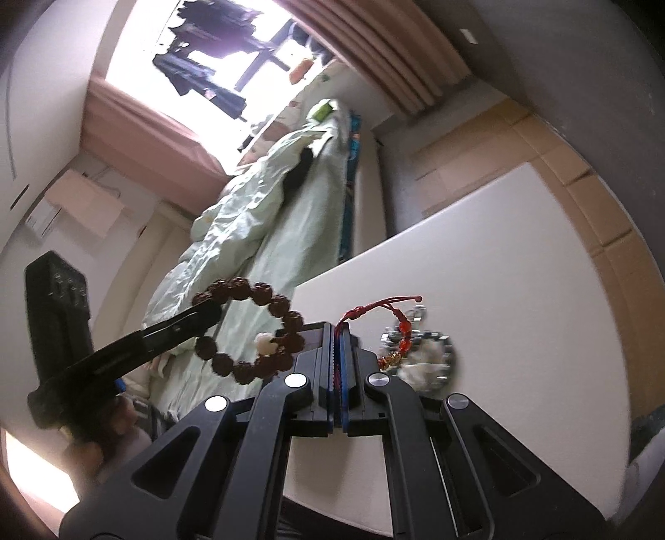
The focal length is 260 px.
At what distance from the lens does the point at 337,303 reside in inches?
14.71

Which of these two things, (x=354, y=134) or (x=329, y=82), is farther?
(x=329, y=82)

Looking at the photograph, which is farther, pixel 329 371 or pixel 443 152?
pixel 443 152

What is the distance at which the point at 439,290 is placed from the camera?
0.252 metres

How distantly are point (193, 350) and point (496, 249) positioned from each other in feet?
3.556

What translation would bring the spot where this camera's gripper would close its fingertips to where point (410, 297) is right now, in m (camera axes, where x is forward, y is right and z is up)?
(0.142, 0.083, 0.002)

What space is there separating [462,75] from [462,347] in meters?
1.665

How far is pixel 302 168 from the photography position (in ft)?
2.760

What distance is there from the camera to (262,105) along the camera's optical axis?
229.1cm

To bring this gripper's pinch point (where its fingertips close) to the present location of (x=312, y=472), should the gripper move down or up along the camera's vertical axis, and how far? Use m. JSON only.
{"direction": "down", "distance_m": 0.211}

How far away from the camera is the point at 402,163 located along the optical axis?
1284 millimetres

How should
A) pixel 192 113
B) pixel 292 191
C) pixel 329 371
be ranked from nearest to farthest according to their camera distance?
1. pixel 329 371
2. pixel 292 191
3. pixel 192 113

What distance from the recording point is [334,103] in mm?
1241

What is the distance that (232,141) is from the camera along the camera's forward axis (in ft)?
7.432

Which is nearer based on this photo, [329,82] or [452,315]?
[452,315]

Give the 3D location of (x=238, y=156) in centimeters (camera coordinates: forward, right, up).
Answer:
(225.8, -94.2, 109.7)

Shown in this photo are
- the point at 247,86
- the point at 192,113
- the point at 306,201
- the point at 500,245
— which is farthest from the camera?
the point at 247,86

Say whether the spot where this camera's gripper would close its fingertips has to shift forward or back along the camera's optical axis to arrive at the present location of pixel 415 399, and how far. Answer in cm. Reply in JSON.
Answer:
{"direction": "back", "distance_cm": 6.0}

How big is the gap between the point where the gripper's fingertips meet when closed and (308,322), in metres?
0.280

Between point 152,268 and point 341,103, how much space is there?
2149 mm

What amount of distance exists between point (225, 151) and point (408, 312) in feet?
7.605

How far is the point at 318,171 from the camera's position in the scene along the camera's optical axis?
809 mm

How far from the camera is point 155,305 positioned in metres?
1.290

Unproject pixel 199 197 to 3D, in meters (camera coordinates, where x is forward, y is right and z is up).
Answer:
(2.083, -1.240, 0.637)

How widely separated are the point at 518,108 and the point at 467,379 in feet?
4.113

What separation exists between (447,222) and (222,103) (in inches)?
91.76

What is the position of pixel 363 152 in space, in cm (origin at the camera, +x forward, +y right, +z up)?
(115.4, 14.6, 55.4)
